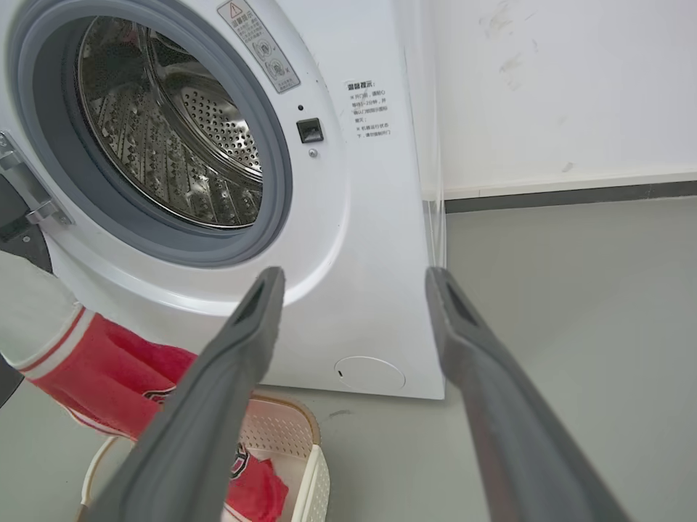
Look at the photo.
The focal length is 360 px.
Input: Report the point-to-point distance between the point at (571, 217) and the basket seen at (293, 435). Use cm. Roughly is fine. Digits only.
Output: 83
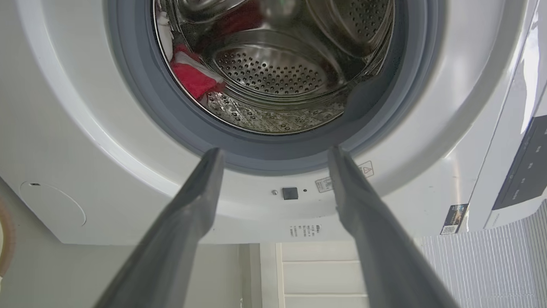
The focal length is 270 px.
Input: Report the point-to-point distance between the point at (37, 190) and the point at (110, 46). Use cm. Roughly is fine. Digits only.
Output: 29
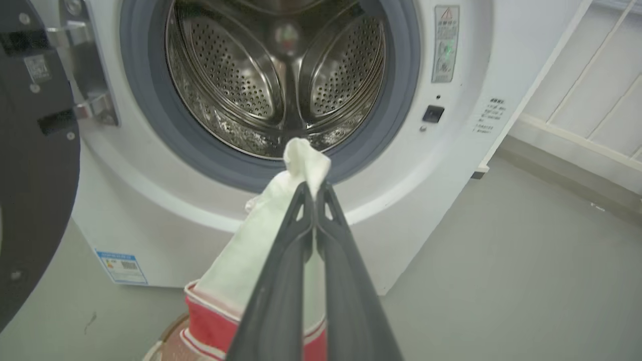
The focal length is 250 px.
Input: Report the point-to-point distance between the point at (492, 190) and the point at (441, 162). Use cm. Roughly is fine. Digits only.
Output: 99
